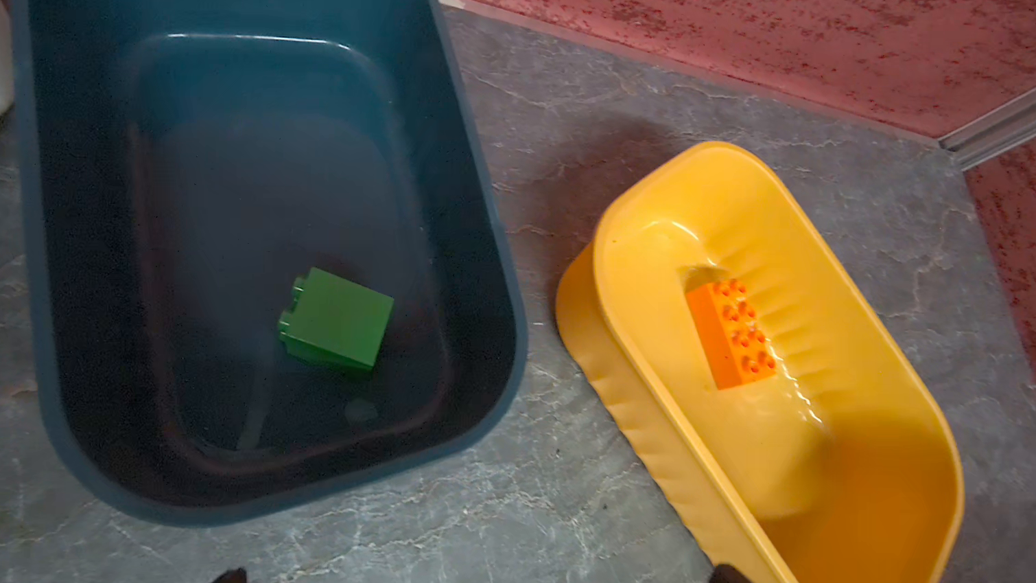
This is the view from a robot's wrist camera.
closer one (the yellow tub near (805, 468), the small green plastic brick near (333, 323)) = the small green plastic brick
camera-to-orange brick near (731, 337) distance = 293 millimeters
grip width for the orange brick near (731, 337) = 37 millimeters
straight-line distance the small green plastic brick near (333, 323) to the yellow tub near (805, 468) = 316 millimeters
